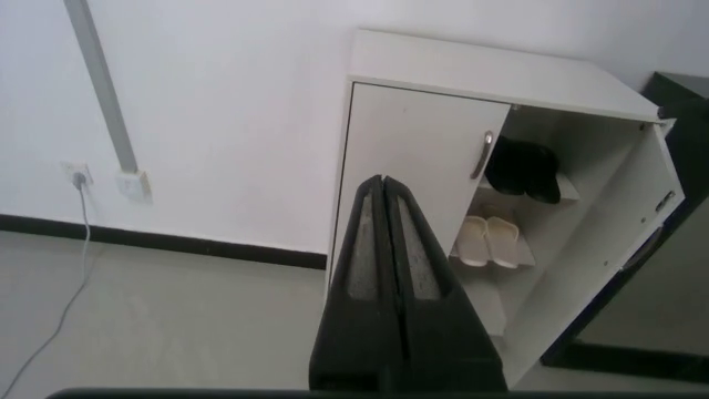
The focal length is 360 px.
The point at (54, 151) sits 95.2 centimeters from the camera.
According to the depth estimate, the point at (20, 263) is 107.7 centimeters from the camera.
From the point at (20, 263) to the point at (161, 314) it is 48.1 centimeters.
